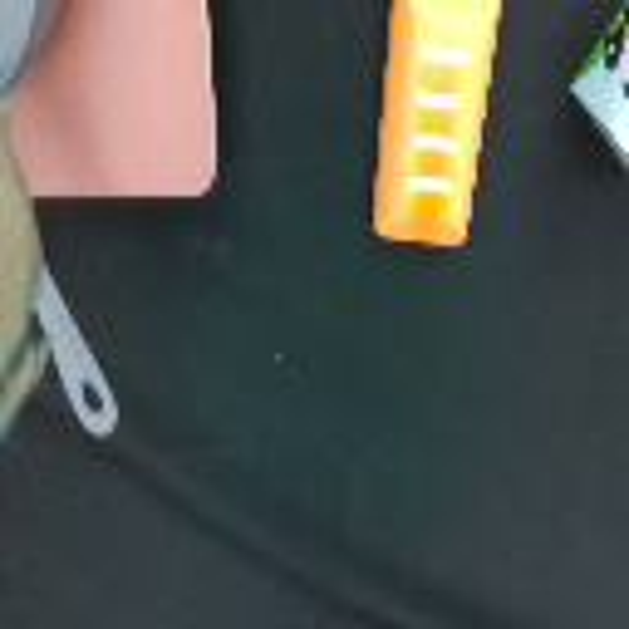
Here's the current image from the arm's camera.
Query: Which is farther away in this picture, the table at (321, 420) or the point at (189, 31)?
Result: the table at (321, 420)
Query: How much is the distance from the bread at (439, 125) to the table at (321, 420) in cm?
Result: roughly 14.9 cm
Query: How far from the camera would you say the bread at (439, 125) is in cm?
Result: roughly 28.6 cm
Query: Need the farther of the point at (238, 601) and the point at (253, 228) from the camera.
Result: the point at (238, 601)
Query: Compare the depth of the point at (459, 110) and the point at (601, 420). Which is farther?
Result: the point at (601, 420)
Query: Is the point at (272, 120) farther from the camera than the point at (326, 400), or is it the other way around?
Result: the point at (326, 400)
